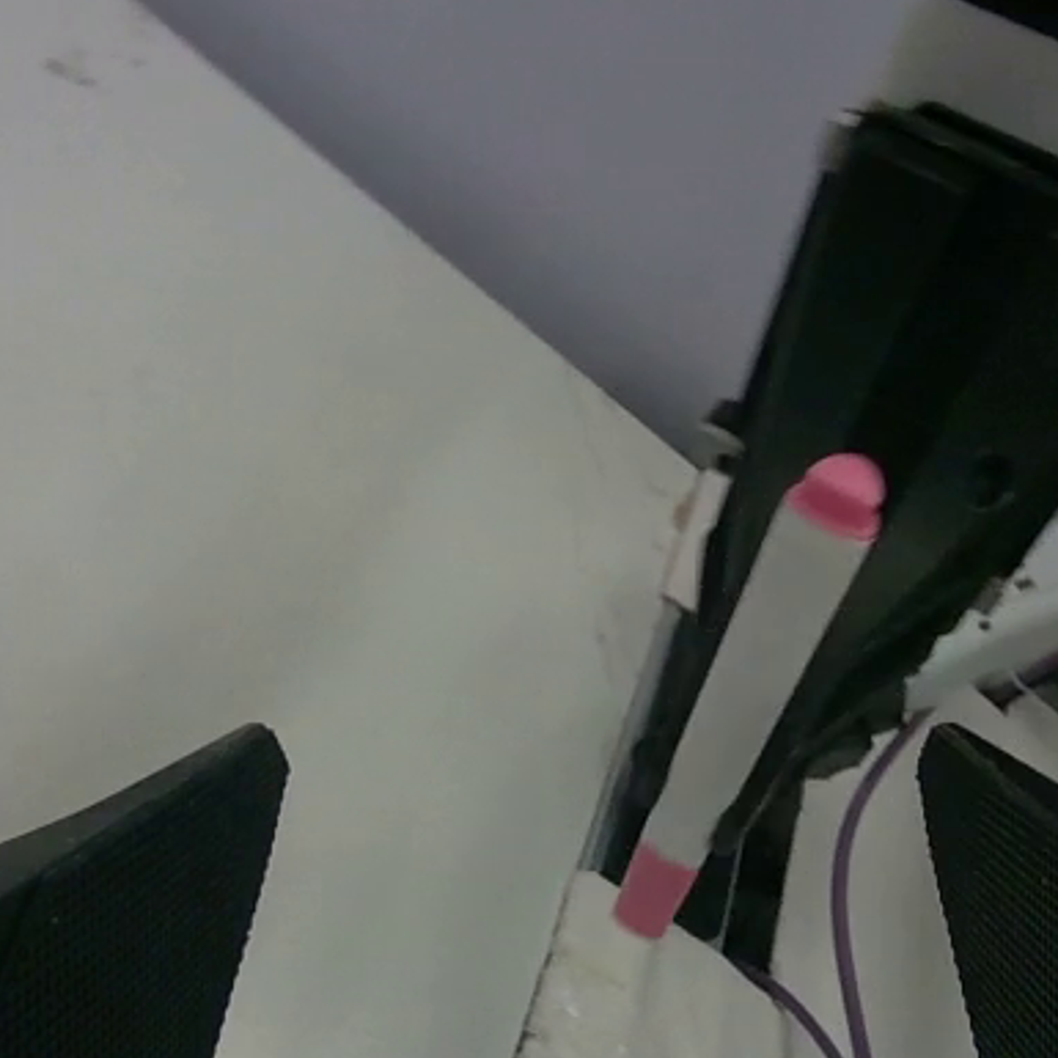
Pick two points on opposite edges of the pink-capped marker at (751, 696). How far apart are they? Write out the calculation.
Physical size ~ 1.3 cm
Edges: (710, 675), (778, 710)
Size in pixels = sqrt((778 - 710)**2 + (710 - 675)**2) = 76 px
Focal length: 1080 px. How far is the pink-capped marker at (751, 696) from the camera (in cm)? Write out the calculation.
Distance = focal length * physical size / size in pixels = 1080 * 1.3 / 76 = 18.5 cm
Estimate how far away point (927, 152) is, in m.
0.18
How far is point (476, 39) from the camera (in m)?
0.66
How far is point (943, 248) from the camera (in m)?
0.18
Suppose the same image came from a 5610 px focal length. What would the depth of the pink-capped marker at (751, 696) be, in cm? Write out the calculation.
Distance = focal length * physical size / size in pixels = 5610 * 1.3 / 76 = 96.0 cm
